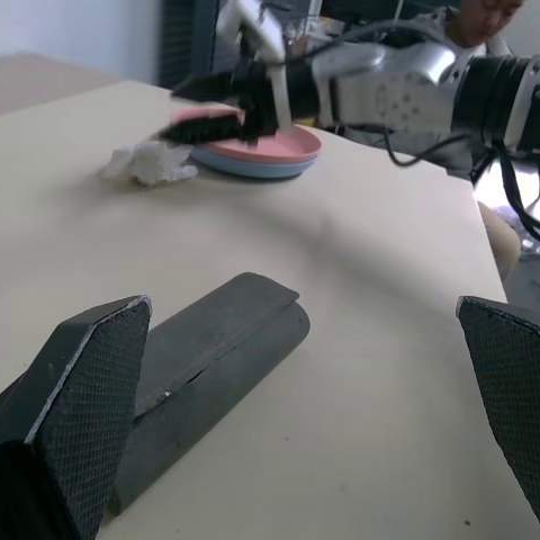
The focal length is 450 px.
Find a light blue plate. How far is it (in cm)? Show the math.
Position in the image: (241, 167)
Endpoints: (195, 160), (304, 170)
Size in the image = sqrt((304 - 195)**2 + (170 - 160)**2) = 109 px
True size ~ 13.3 cm
Distance = focal length * true size / size in the image = 450 * 13.3 / 109 = 54.9 cm
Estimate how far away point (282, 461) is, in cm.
22.6
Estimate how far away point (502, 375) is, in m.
0.084
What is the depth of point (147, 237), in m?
0.379
